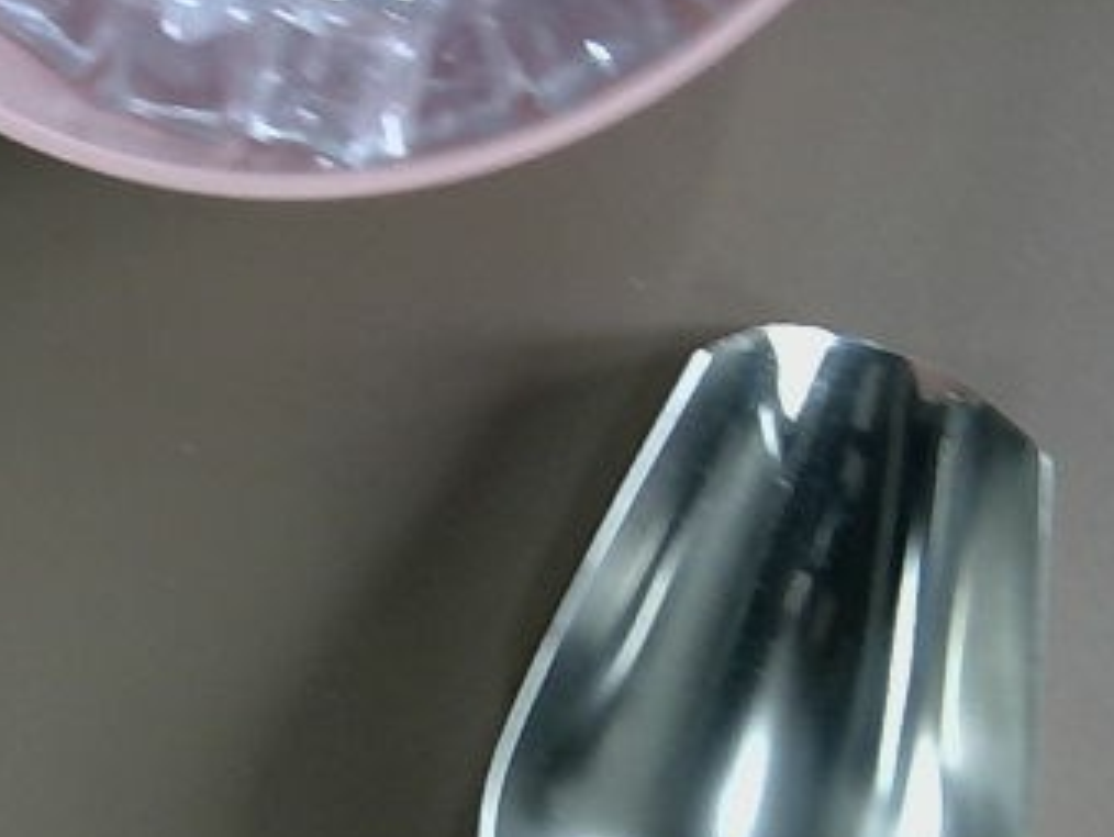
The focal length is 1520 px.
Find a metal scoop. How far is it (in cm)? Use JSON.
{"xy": [753, 822], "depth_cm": 29.8}
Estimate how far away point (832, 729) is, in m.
0.298
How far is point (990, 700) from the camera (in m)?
0.296
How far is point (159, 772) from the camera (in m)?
0.327
